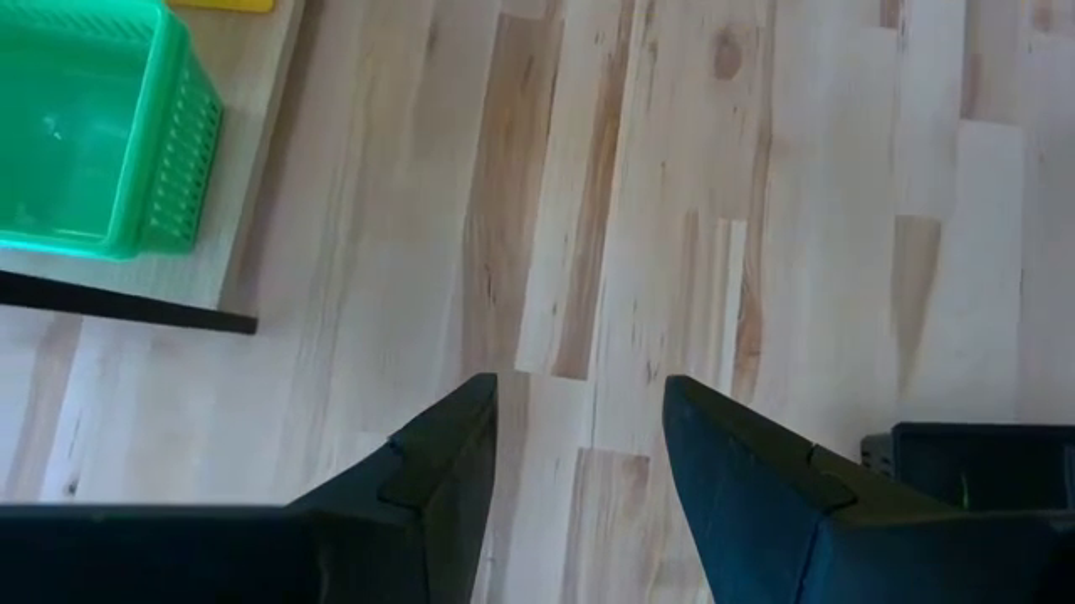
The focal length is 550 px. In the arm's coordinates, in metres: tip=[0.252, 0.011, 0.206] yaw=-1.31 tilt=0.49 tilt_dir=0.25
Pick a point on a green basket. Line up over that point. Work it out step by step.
Green basket: pixel (110, 103)
Spot straight below the gripper: (557, 392)
Gap right in the picture ≈ -0.246 m
Gap up in the picture ≈ 0.157 m
Picture right, in the arm's axes = (cos(yaw), sin(yaw)) = (cos(-1.31), sin(-1.31)) = (0.258, -0.966)
Picture up, in the arm's axes = (-sin(yaw), cos(yaw)) = (0.966, 0.258)
Move = gap right × picture right + gap up × picture up = -0.246 × (0.258, -0.966) + 0.157 × (0.966, 0.258) = (0.088, 0.278) m
Goal = tip + move = (0.252, 0.011) + (0.088, 0.278) = (0.340, 0.289) m
Distance to move = √(0.088² + 0.278²) = 0.292 m
Lined up before the move (within 0.02 m)? 0.292 ≥ 0.02, so no
